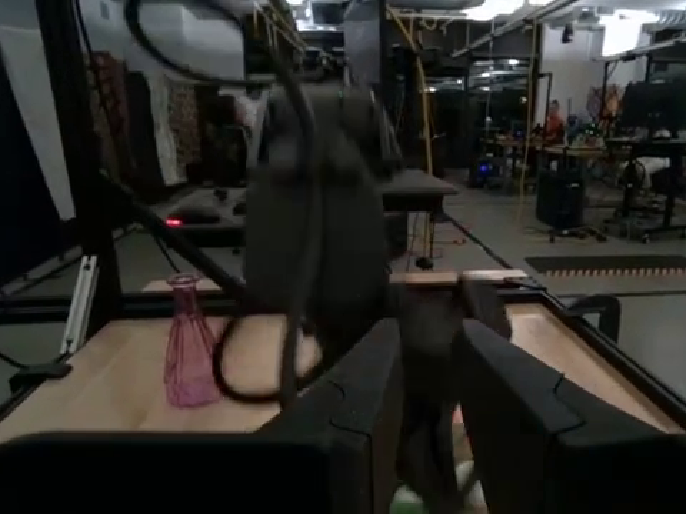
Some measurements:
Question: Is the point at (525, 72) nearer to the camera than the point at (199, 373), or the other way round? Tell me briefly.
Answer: The point at (199, 373), by the look of it.

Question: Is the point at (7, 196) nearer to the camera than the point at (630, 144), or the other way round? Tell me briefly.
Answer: The point at (7, 196), by the look of it.

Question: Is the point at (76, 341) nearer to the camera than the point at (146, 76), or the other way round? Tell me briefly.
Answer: The point at (76, 341), by the look of it.

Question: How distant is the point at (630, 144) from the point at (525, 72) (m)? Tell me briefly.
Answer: Around 1.6 m.

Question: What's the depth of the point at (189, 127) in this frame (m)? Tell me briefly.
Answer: The camera is 5.3 m from the point at (189, 127).

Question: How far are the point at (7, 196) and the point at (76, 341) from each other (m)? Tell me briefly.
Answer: Just about 3.0 m.

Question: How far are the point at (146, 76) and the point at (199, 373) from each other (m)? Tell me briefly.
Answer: That's roughly 5.2 m.

